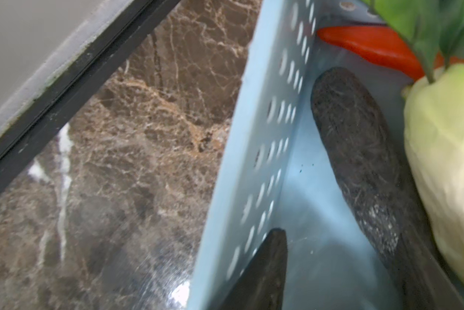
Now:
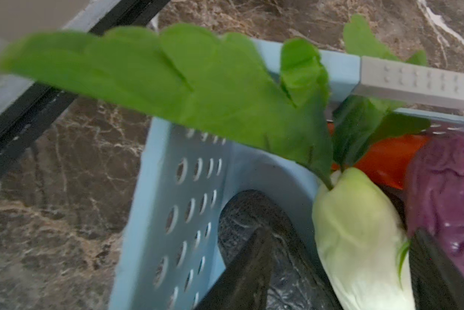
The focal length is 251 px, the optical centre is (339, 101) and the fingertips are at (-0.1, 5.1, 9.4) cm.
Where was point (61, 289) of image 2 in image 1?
[173, 162]
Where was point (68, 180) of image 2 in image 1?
[180, 69]
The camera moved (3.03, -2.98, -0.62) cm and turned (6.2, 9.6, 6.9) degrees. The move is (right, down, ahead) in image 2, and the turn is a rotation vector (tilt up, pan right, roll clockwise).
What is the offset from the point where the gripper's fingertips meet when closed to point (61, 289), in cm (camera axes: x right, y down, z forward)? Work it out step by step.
Same point in image 1: (173, 162)
Lens distortion: small, but non-square pixels can throw off triangulation
Depth ≈ 12.7 cm
Right of the camera ≈ -14.2 cm
Down from the camera ≈ 8.9 cm
Offset = (right, down, depth) - fingertips = (-14.2, 8.9, 12.7) - (-0.1, 5.1, 9.4) = (-14.1, 3.8, 3.3) cm
Would closing now pinch that exact spot? no
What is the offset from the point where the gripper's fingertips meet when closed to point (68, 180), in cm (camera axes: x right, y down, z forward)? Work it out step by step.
Same point in image 1: (180, 69)
Lens distortion: small, but non-square pixels can throw off triangulation
Depth ≈ 13.6 cm
Right of the camera ≈ -14.7 cm
Down from the camera ≈ 4.0 cm
Offset = (right, down, depth) - fingertips = (-14.7, 4.0, 13.6) - (-0.1, 5.1, 9.4) = (-14.6, -1.1, 4.2) cm
Would closing now pinch that exact spot? no
